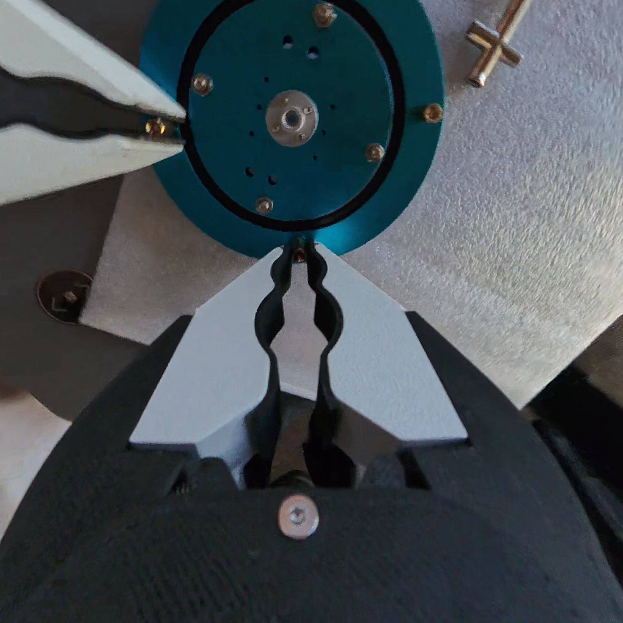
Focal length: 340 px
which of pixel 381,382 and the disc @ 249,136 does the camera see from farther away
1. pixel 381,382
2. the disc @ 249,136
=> 2.
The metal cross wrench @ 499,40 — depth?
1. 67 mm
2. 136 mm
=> 2.
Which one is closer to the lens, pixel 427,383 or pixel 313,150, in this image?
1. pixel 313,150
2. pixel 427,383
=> 2.
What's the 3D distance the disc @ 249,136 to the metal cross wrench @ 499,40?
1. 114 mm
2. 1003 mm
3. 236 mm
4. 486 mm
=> 1.
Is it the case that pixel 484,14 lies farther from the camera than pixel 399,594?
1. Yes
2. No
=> 1.
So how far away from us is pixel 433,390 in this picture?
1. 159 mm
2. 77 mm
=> 2.
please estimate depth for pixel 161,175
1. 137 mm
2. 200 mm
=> 1.
